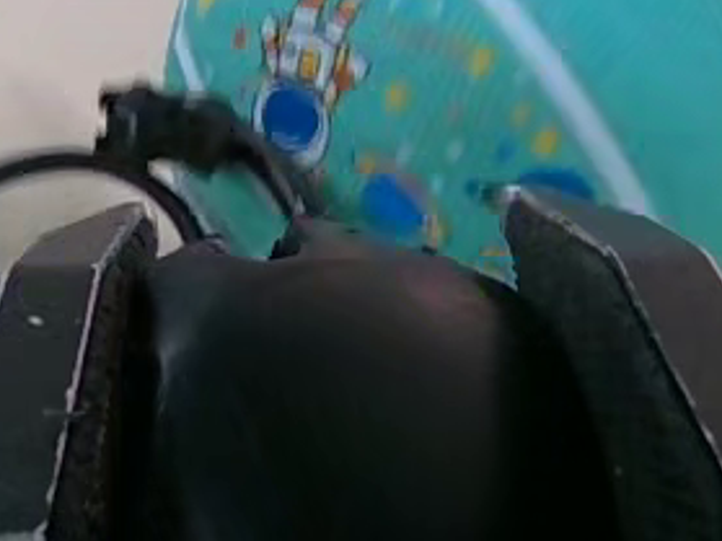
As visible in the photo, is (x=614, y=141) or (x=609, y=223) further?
(x=614, y=141)

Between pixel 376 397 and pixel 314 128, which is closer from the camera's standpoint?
pixel 376 397

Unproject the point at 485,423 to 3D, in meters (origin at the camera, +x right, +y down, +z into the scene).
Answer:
(0.009, 0.011, 0.074)

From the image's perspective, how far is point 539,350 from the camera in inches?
3.22

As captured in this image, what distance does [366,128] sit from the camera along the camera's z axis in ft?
0.722

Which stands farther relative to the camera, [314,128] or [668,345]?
[314,128]

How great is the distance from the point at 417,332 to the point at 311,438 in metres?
0.013

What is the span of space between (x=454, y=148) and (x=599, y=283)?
0.475 ft

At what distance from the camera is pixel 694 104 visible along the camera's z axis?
223 millimetres

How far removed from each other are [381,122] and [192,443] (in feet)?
0.512

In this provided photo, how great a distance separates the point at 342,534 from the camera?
0.068 m

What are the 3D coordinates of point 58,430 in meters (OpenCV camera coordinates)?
(-0.018, 0.010, 0.061)

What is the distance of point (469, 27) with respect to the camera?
0.697 feet

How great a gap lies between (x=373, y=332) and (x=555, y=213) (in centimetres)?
2.0

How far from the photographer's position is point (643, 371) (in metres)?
0.069

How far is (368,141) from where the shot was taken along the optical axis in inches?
8.68

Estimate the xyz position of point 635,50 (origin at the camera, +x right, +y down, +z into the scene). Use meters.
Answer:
(0.058, -0.047, 0.217)

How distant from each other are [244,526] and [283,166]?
6.25 inches

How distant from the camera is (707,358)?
67mm

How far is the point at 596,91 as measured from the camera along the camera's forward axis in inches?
8.46
